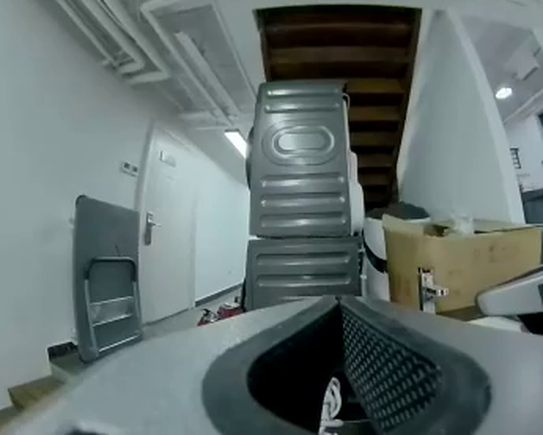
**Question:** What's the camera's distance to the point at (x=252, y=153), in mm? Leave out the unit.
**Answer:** 1168

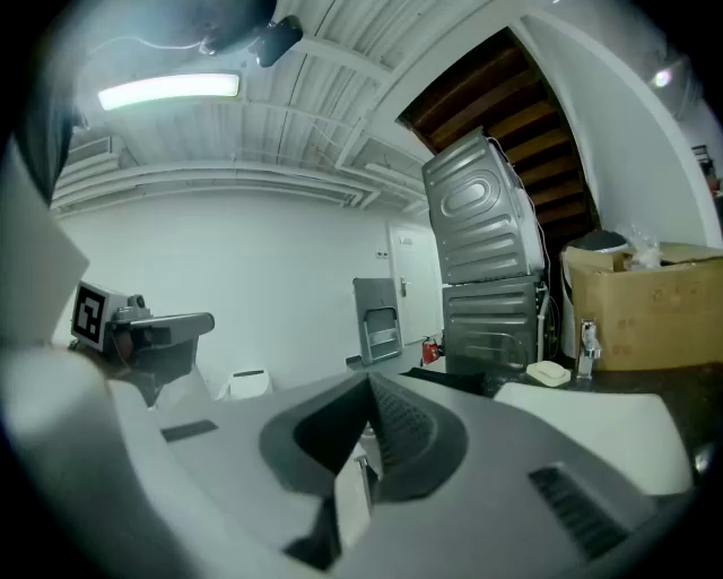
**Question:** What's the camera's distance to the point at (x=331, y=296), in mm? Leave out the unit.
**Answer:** 2123

